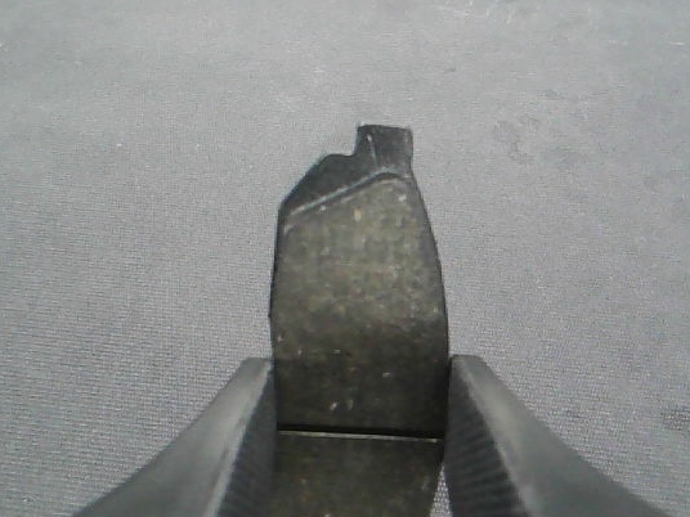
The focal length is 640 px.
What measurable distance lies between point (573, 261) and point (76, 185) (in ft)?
1.053

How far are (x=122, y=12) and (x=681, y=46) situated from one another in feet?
1.538

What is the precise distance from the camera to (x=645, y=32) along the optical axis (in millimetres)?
518

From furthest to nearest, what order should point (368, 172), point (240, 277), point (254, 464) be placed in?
point (240, 277) → point (368, 172) → point (254, 464)

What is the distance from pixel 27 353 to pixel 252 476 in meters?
0.296

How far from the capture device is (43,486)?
30.4cm

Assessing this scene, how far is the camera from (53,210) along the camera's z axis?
0.415m

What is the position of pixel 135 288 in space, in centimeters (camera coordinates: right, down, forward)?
(-12.1, 1.7, 37.3)

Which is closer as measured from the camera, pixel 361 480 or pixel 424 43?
pixel 361 480

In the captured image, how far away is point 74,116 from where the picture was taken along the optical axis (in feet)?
1.554

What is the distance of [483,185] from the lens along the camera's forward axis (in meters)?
0.416

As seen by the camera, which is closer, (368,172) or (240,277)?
(368,172)

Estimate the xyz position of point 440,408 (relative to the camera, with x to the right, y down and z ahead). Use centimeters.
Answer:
(1.9, 2.9, 12.4)

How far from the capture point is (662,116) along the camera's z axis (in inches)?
17.77

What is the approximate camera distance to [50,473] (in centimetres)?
30.8

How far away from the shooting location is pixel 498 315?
352mm

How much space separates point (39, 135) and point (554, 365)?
14.94 inches

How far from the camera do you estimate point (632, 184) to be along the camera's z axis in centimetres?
41.1

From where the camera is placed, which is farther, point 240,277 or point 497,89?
point 497,89

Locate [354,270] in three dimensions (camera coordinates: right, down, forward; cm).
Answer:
(0.2, 0.2, 12.2)

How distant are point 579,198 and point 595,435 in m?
0.160

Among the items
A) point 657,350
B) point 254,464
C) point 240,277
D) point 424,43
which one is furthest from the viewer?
point 424,43

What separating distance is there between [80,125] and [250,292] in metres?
0.205
